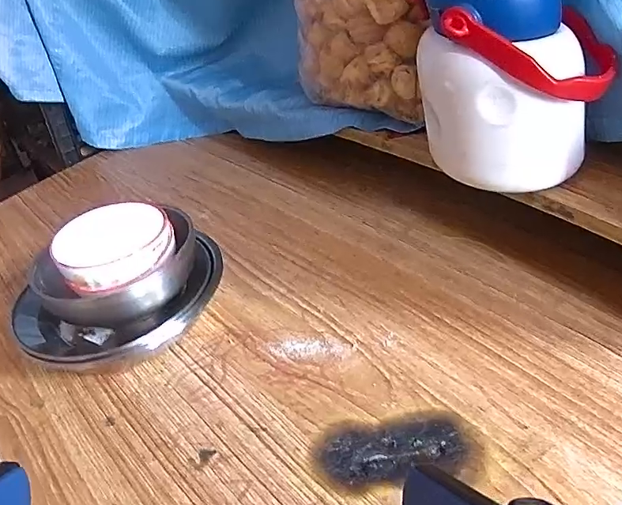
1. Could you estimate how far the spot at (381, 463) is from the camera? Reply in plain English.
The spot at (381, 463) sits 11.1 inches from the camera.
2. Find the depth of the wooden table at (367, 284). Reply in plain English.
Looking through the camera, the wooden table at (367, 284) is about 16.1 inches away.
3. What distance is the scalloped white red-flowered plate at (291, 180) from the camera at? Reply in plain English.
No scalloped white red-flowered plate in view, so I can't say.
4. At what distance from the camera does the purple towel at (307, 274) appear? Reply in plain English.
This image doesn't seem to have a purple towel in it.
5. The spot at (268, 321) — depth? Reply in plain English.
Looking through the camera, the spot at (268, 321) is about 15.3 inches away.
